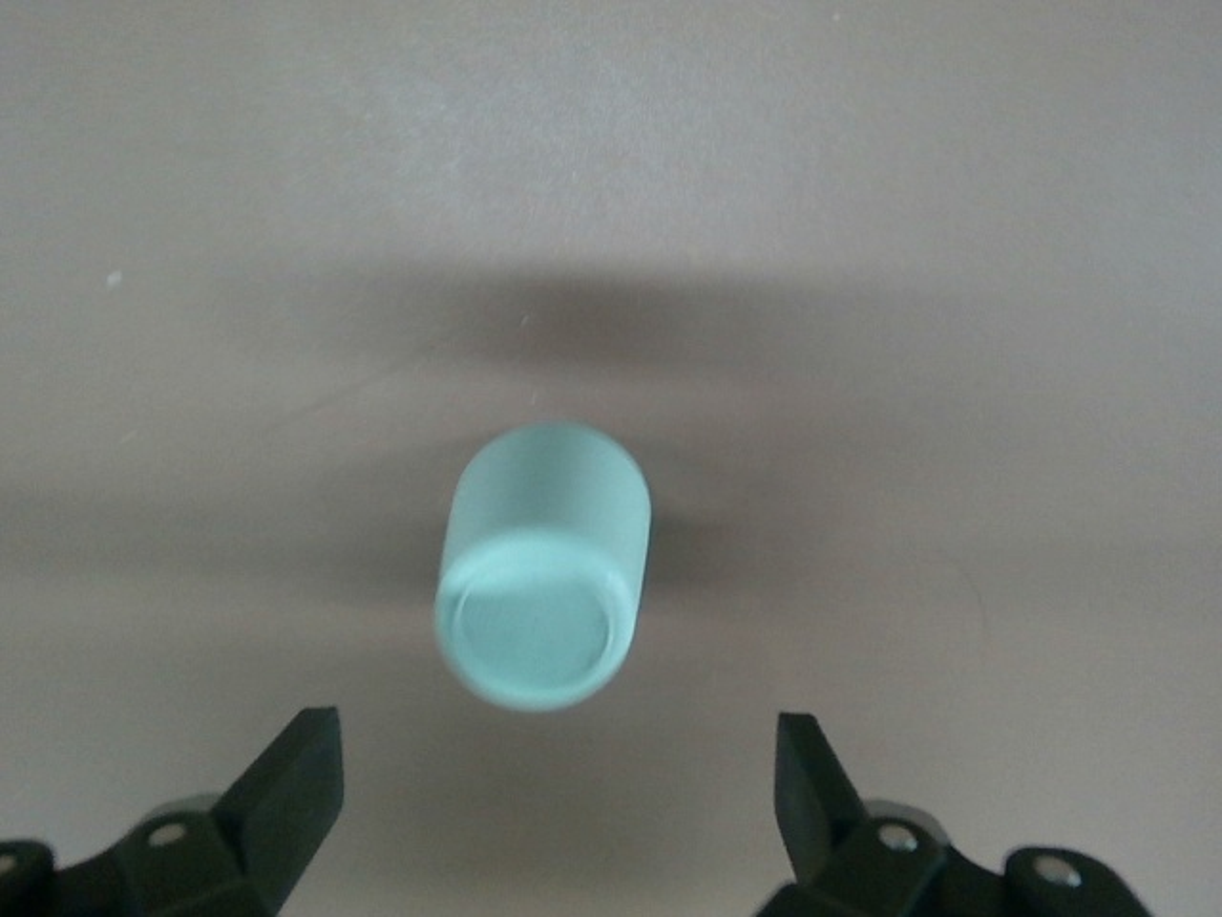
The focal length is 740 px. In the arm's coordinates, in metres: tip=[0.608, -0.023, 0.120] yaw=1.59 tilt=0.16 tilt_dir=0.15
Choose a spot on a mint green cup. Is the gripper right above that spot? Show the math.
Mint green cup: pixel (545, 566)
Going straight down, the gripper lands at: (572, 631)
Error right in the image: about -0.007 m
Error up in the image: about 0.019 m
Image right, in the arm's axes = (cos(yaw), sin(yaw)) = (cos(1.59), sin(1.59)) = (-0.019, 1.000)
Image up, in the arm's axes = (-sin(yaw), cos(yaw)) = (-1.000, -0.019)
Move = error right * image right + error up * image up = -0.007 * (-0.019, 1.000) + 0.019 * (-1.000, -0.019) = (-0.019, -0.007) m
Goal = tip + move = (0.608, -0.023) + (-0.019, -0.007) = (0.589, -0.030) m
Length of the move = sqrt((-0.019)^2 + (-0.007)^2) = 0.02025 m
Lined up (within 0.02 m)? 0.02025 >= 0.02, so no
